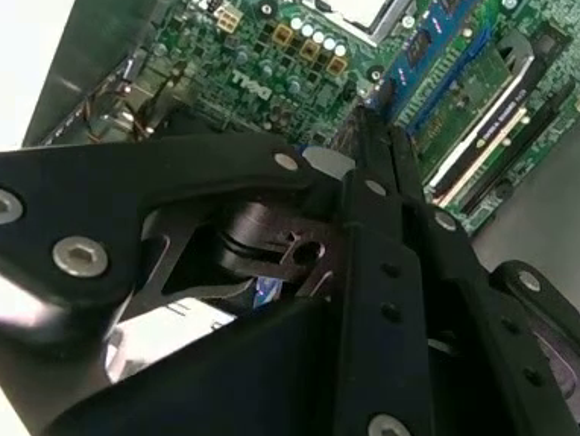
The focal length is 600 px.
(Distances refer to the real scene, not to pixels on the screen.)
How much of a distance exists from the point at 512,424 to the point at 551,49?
0.31 metres

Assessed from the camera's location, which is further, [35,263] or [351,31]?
[351,31]

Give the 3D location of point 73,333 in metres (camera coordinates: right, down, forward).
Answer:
(-0.026, 0.014, 0.074)

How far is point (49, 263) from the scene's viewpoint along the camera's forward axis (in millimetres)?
73

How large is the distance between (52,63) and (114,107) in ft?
0.39

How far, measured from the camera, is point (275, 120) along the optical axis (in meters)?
0.38

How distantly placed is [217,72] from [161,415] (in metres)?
0.32

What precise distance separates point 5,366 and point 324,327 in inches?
1.60

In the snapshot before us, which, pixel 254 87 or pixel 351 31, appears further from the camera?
pixel 254 87

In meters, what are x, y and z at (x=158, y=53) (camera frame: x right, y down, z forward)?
(-0.079, -0.099, 0.365)

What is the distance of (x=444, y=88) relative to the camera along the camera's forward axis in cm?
34.2

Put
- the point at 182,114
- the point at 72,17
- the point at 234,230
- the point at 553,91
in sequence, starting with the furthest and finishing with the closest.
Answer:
the point at 553,91
the point at 182,114
the point at 72,17
the point at 234,230

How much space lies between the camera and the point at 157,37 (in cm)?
36.1

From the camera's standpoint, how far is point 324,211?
12.5cm

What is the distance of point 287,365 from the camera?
0.08 metres

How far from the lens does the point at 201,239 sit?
4.50 inches

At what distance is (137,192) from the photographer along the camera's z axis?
0.09 metres

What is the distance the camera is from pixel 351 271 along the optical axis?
9.1cm

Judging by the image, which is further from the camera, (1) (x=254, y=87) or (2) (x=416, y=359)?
(1) (x=254, y=87)

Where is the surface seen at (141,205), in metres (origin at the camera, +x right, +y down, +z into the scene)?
(-0.021, -0.002, 0.089)

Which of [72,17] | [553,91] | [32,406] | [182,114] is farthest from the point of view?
[553,91]

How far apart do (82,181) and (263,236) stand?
1.45 inches

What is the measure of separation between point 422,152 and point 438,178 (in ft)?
0.09
